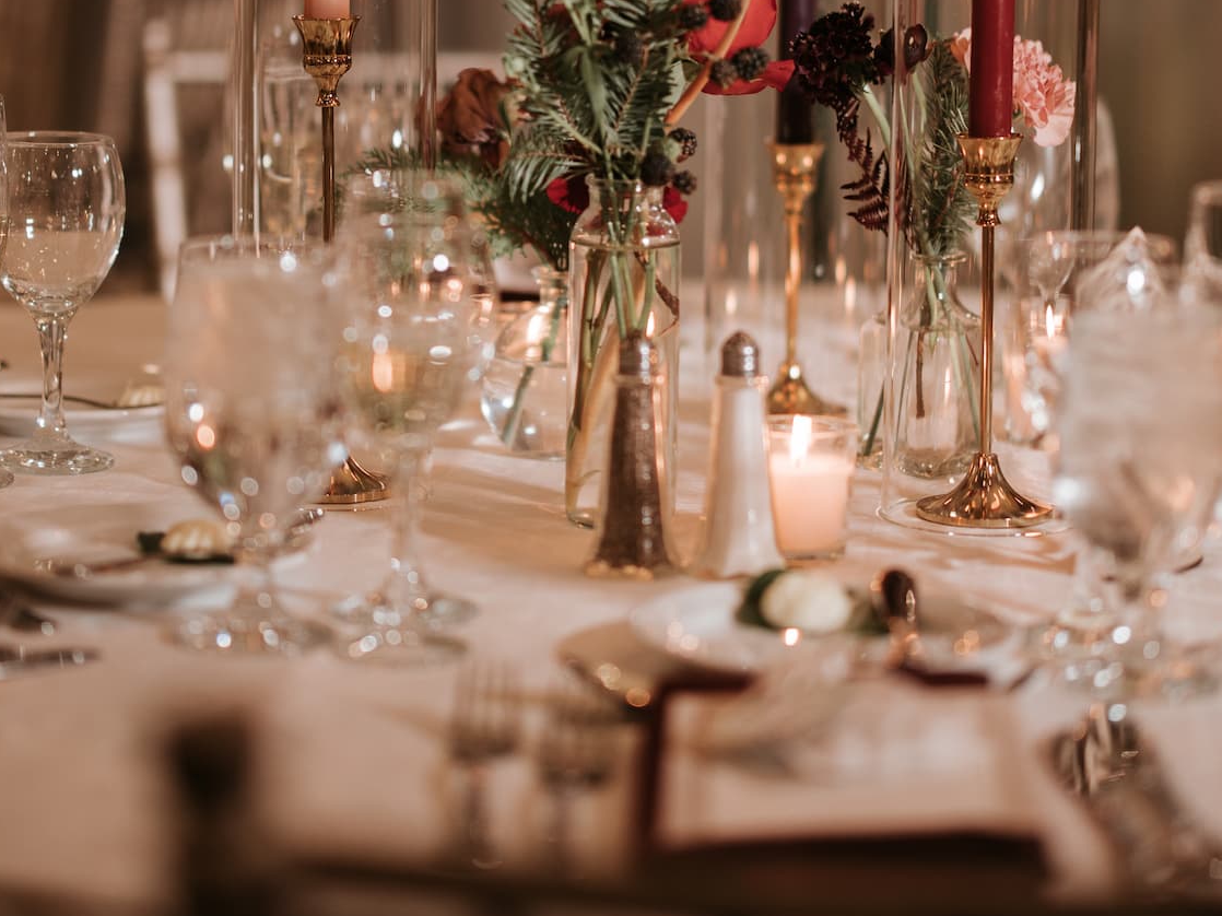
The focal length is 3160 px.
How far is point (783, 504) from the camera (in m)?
1.321
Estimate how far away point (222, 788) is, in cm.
86.9
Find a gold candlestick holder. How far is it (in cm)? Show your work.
Pixel: (325, 79)
Edges: (319, 15), (351, 503)
Size in pixels = sqrt((351 - 319)^2 + (503 - 15)^2) = 489 px
Real size: about 22.3 cm
Distance from the camera = focal length * real size / size in pixels = 3160 * 22.3 / 489 = 144.1 cm
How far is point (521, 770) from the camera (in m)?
1.092
